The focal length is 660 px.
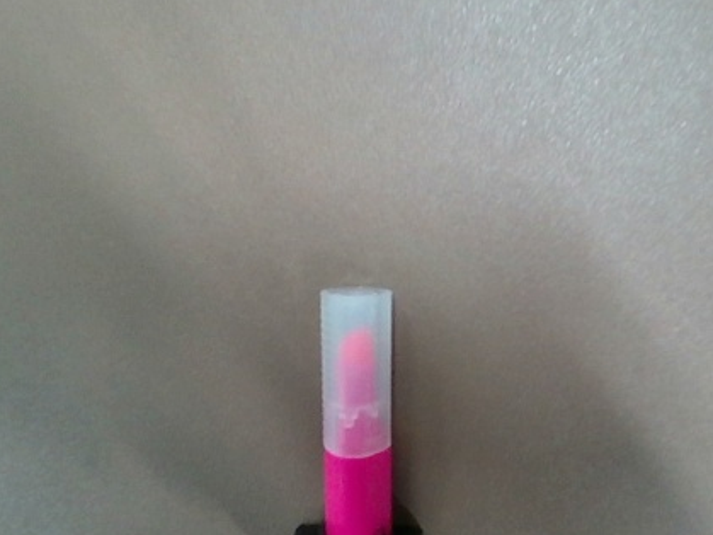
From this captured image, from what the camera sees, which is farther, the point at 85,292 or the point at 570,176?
the point at 85,292

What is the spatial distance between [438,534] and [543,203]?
7.9 centimetres

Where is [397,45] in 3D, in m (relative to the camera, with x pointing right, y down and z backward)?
(0.009, -0.047, -0.142)

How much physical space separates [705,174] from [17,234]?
157mm

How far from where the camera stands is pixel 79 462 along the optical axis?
0.17 meters

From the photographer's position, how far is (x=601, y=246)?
137 millimetres

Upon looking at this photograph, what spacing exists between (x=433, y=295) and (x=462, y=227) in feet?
0.05

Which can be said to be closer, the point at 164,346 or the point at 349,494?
the point at 349,494

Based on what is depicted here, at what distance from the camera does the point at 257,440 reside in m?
0.16

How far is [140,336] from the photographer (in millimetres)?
161

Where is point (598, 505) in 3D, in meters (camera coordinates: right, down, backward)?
(0.054, 0.053, -0.142)

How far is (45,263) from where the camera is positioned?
16.4cm

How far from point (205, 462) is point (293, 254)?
56 mm

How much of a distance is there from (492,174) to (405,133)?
2.1 centimetres

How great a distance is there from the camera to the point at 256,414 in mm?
156

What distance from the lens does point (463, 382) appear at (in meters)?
0.14

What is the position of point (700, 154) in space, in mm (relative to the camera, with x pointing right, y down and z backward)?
(70, -23, -131)

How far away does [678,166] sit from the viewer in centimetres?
13.2

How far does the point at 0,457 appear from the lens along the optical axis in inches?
6.79

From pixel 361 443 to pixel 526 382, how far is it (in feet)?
0.13

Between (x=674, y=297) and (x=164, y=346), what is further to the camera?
(x=164, y=346)
